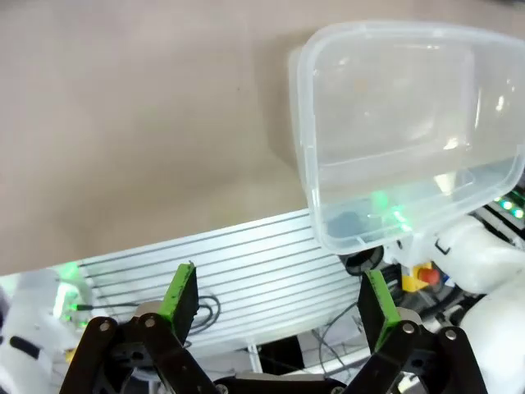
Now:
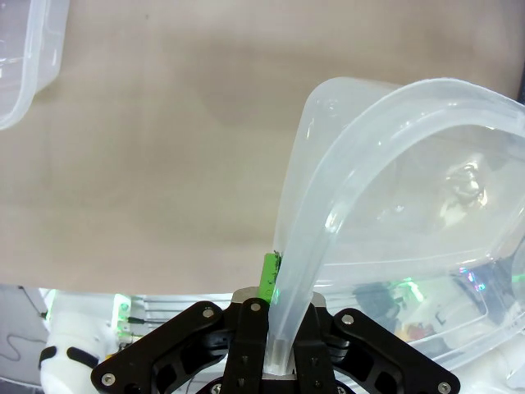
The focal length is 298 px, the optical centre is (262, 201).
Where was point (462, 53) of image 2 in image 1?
out of view
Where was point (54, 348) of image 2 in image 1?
[1, 338]
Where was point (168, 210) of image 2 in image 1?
[13, 173]
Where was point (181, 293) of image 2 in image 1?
[66, 260]
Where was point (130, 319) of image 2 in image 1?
[79, 307]
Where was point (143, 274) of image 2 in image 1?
[27, 246]
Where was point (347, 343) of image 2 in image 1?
on the gripper
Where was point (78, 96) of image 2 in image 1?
out of view
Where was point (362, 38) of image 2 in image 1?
out of view
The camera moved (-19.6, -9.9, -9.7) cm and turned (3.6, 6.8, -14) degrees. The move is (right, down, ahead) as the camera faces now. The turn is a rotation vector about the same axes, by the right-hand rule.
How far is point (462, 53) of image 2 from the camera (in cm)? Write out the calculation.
In image 1: out of view, so can't triangulate
Estimated depth ≈ 29.6 cm
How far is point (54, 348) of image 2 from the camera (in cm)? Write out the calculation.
In image 1: (1, 338)
Lens distortion: too large to triangulate
Estimated depth ≈ 35.0 cm
